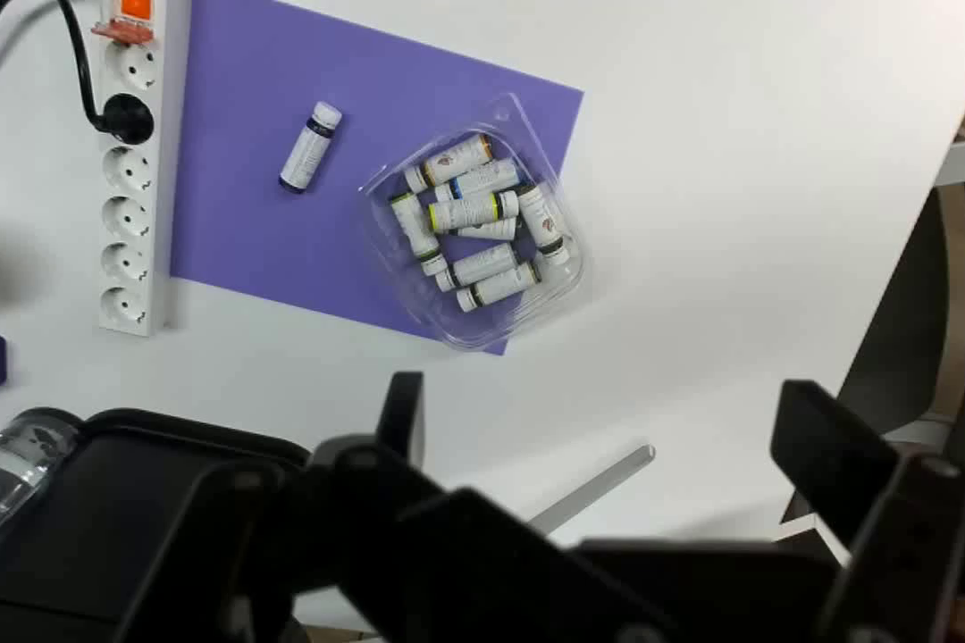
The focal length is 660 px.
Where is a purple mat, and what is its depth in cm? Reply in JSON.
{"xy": [272, 240], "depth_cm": 60.5}
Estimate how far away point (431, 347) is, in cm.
65.4
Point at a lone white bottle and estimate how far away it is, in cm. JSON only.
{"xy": [310, 148], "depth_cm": 54.6}
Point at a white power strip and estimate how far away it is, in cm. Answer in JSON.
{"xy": [141, 179], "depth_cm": 55.3}
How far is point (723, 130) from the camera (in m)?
0.570
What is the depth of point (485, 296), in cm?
60.1
